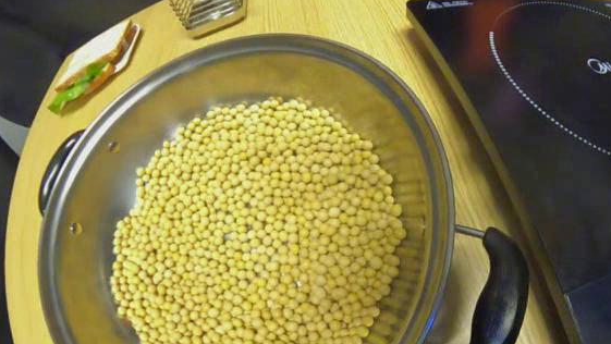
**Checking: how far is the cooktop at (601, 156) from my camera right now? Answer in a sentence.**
The camera sees the cooktop at (601, 156) at a depth of 151 mm.

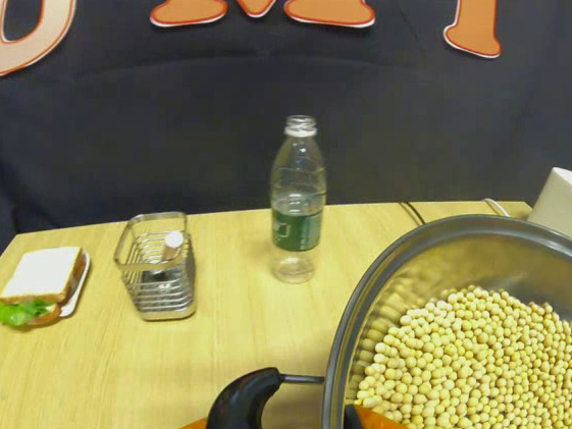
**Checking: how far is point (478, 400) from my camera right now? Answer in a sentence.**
The camera sees point (478, 400) at a depth of 134 mm.

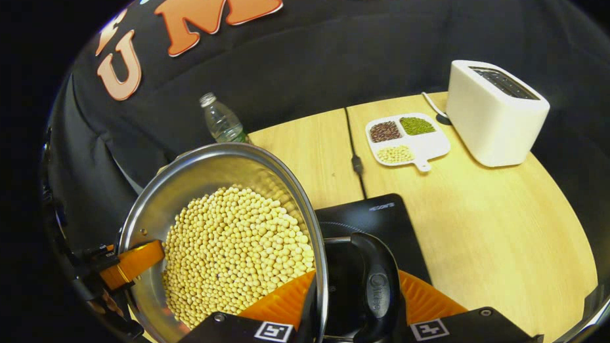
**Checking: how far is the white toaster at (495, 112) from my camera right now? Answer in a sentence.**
The camera sees the white toaster at (495, 112) at a depth of 206 mm.

